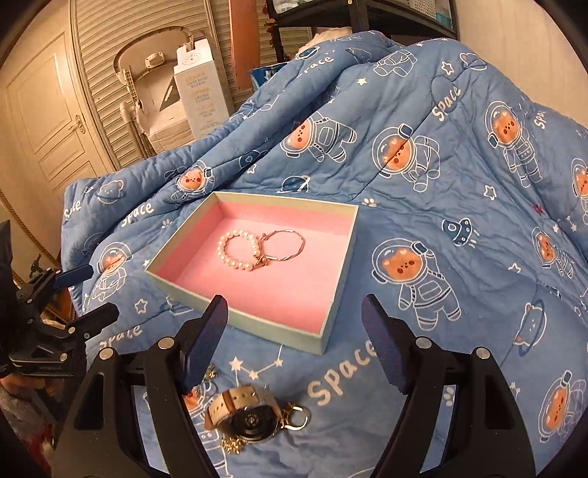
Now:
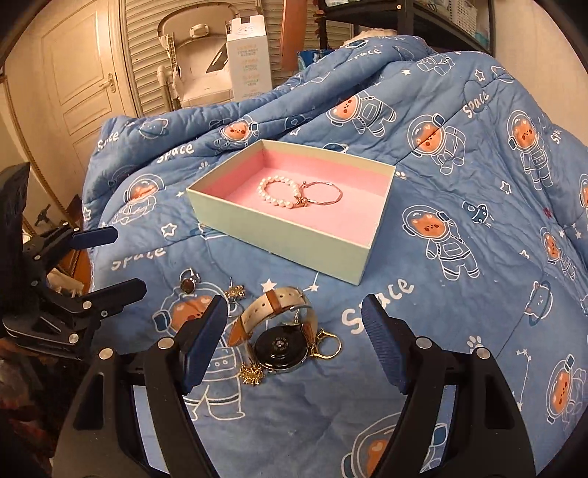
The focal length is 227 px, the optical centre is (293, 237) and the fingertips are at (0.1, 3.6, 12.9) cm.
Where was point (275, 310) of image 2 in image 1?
[231, 411]
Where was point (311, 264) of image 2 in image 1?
[273, 339]
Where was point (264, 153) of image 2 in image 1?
[220, 205]
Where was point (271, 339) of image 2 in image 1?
[243, 416]
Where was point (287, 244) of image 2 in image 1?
[246, 325]
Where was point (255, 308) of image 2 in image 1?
[217, 406]
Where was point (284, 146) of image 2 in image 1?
[239, 196]
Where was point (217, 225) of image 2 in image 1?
[182, 302]
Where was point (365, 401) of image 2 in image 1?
[334, 462]
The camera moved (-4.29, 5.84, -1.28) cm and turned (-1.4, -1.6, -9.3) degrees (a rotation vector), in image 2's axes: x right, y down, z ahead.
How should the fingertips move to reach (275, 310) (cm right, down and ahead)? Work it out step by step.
Match in image 1: (231, 411)
Lens distortion: too large to triangulate
Depth by eye ≈ 12.5 cm
Right of the camera ≈ -1.0 cm
Down from the camera ≈ 4.2 cm
From the fingertips = (right, down, depth) - fingertips = (-1.0, 4.2, 12.5) - (0.1, 3.6, 12.9) = (-1.1, 0.6, -0.4) cm
Would the fingertips close on that exact spot? yes
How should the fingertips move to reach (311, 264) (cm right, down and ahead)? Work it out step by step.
Match in image 1: (273, 339)
Lens distortion: too large to triangulate
Depth by eye ≈ 20.0 cm
Right of the camera = (x - centre x) × depth / focal length = (311 - 293) × 20.0 / 227 = 1.6 cm
Down from the camera = (y - centre y) × depth / focal length = (264 - 237) × 20.0 / 227 = 2.4 cm
From the fingertips = (right, down, depth) - fingertips = (1.6, 2.4, 20.0) - (0.1, 3.6, 12.9) = (1.5, -1.2, 7.1) cm
Would the fingertips close on that exact spot? no
